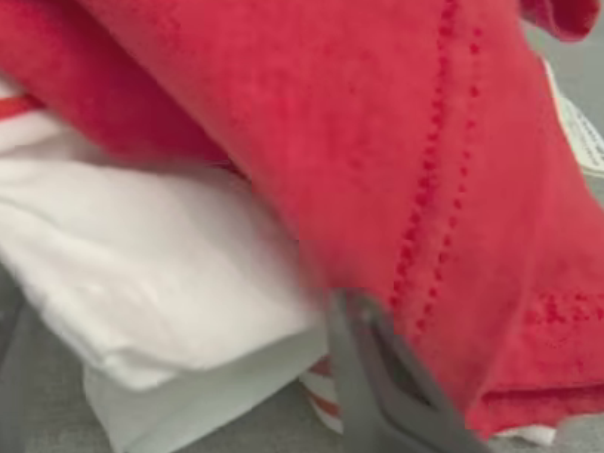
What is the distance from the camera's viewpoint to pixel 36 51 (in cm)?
10.7

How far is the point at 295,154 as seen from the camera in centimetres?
10.9

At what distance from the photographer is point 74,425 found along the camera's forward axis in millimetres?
144

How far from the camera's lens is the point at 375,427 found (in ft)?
0.28

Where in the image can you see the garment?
(276,14)
